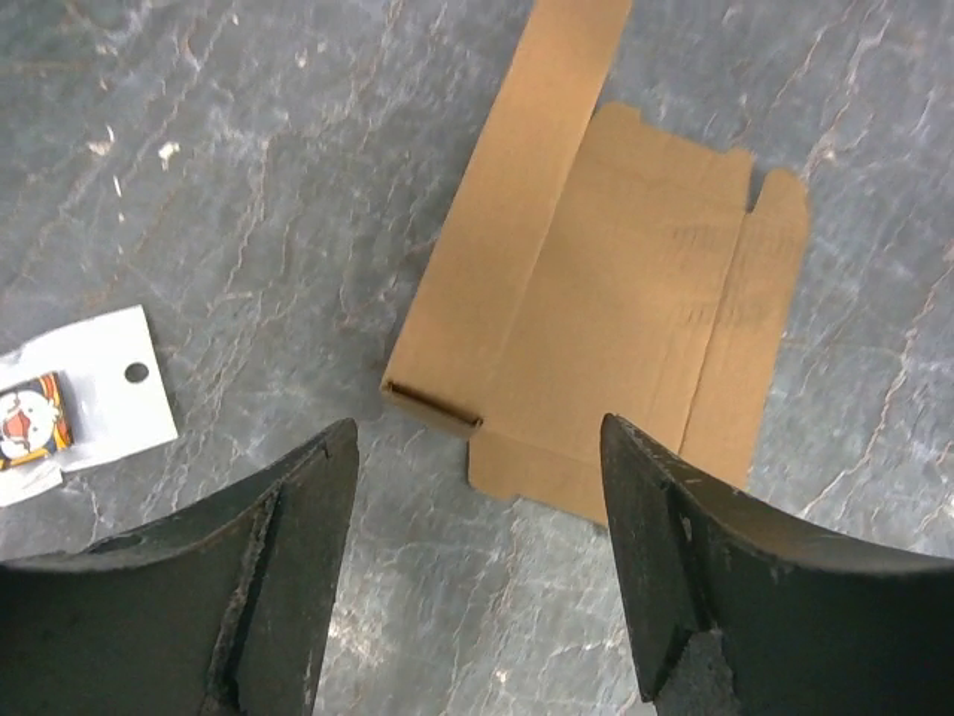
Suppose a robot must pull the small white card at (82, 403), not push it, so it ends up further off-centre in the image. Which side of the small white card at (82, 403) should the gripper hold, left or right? left
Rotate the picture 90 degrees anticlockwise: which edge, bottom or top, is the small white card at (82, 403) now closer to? bottom
